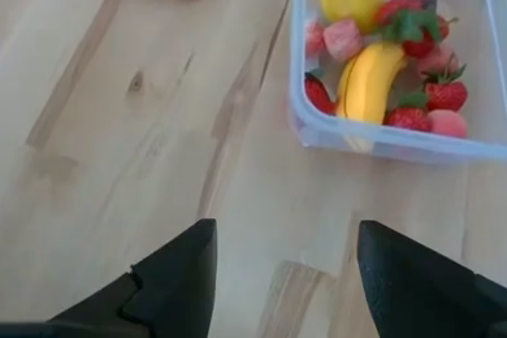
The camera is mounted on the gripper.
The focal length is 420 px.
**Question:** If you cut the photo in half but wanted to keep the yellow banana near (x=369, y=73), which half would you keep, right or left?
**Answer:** right

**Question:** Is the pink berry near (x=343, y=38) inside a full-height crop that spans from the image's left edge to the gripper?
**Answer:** no

